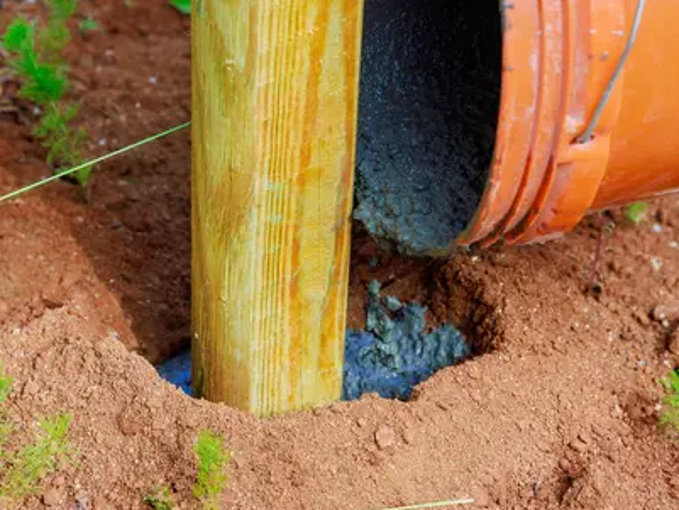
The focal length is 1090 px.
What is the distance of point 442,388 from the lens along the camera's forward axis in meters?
2.07

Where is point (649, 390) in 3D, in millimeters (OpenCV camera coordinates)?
(616, 269, 2175)

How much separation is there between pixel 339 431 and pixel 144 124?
3.75 ft

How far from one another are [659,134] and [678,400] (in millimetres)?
567

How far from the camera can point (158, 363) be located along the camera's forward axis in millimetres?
2312

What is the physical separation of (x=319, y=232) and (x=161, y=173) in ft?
3.07

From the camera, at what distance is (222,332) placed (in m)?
1.94

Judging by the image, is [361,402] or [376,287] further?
[376,287]

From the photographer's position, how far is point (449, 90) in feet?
7.30

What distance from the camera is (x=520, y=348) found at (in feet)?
7.23

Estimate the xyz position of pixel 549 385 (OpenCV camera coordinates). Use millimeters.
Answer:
(410, 255, 2136)

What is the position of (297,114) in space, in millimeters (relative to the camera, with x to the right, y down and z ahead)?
(-66, -218, 1690)

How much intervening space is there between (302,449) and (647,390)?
0.73 metres

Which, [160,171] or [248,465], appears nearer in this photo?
[248,465]

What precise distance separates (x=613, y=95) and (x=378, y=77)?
2.34 feet

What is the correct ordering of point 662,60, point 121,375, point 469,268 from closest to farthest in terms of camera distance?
1. point 662,60
2. point 121,375
3. point 469,268

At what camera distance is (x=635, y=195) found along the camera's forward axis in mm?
1889

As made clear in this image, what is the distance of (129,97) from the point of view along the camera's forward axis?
286 cm

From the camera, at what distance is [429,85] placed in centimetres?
224

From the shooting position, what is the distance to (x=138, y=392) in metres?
1.94

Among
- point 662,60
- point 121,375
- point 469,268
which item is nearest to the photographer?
point 662,60

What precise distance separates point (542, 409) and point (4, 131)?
148cm

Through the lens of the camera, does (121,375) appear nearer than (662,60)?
No
